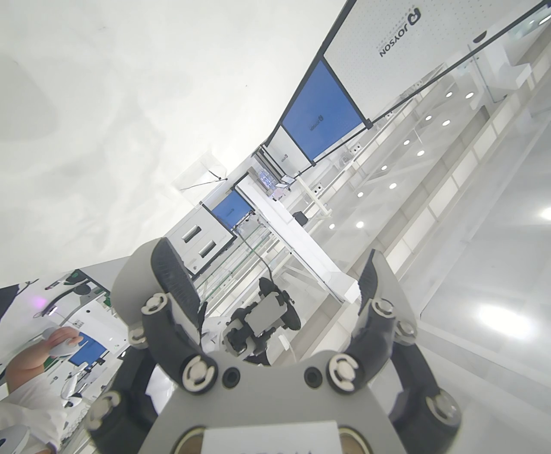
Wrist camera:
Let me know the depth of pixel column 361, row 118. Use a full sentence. The camera sees pixel column 361, row 118 at a depth of 7 feet.
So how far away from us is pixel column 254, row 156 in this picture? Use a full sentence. The estimated depth of pixel column 254, row 156 from the camera is 12 feet.
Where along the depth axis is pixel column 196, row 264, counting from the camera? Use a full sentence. Pixel column 196, row 264 has a depth from the camera of 4 feet.
